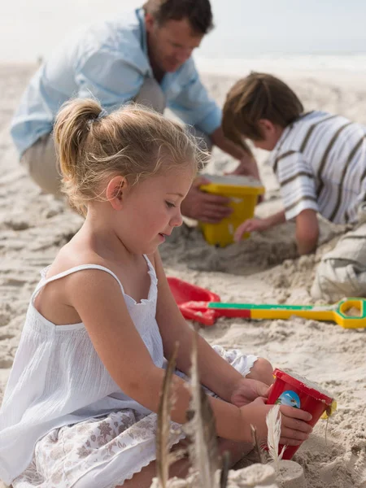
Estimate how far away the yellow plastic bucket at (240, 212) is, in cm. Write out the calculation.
Edge pixels: (224, 175), (224, 247)
Real size ~ 18.6 cm
Size in the image = 247 - 175 = 72 px
Focal length ~ 1430 px
Depth = focal length * real size / size in the image = 1430 * 18.6 / 72 = 369.4 cm
